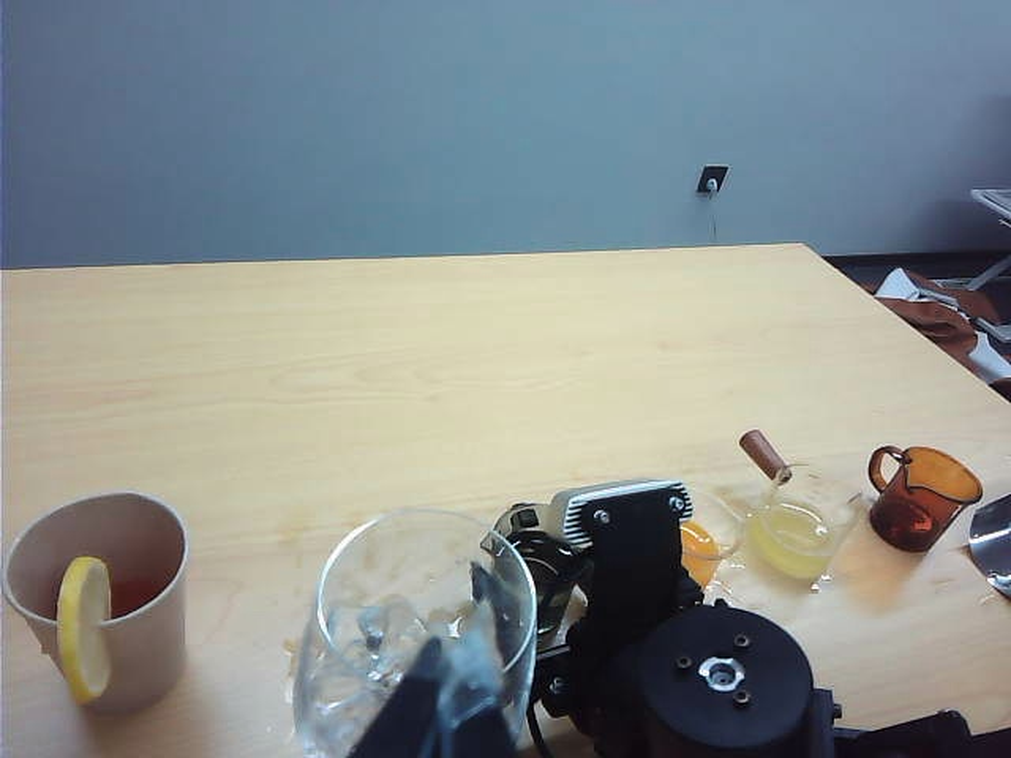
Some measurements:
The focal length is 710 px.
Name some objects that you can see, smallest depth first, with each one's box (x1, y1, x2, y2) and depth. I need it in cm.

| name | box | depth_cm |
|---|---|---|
| lemon slice | [57, 556, 111, 704] | 28.4 |
| beige cup | [3, 493, 188, 712] | 36.2 |
| amber glass pitcher | [869, 445, 983, 553] | 52.6 |
| glass cup with orange liquid | [681, 488, 744, 589] | 52.7 |

